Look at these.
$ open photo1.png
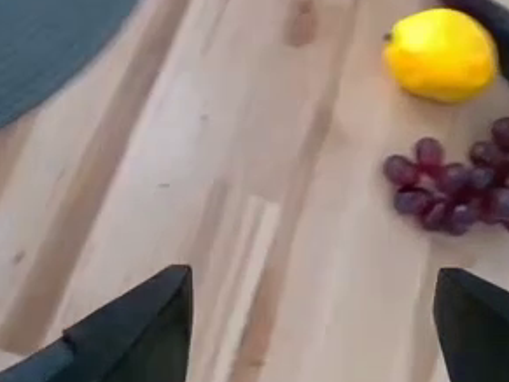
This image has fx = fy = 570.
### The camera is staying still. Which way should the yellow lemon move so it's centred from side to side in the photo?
left

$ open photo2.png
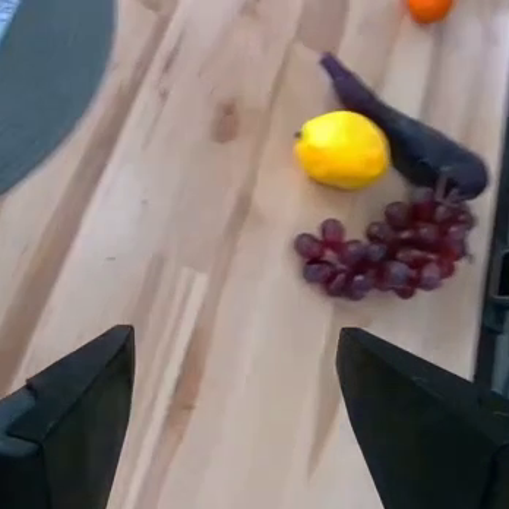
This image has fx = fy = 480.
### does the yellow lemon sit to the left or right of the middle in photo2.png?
right

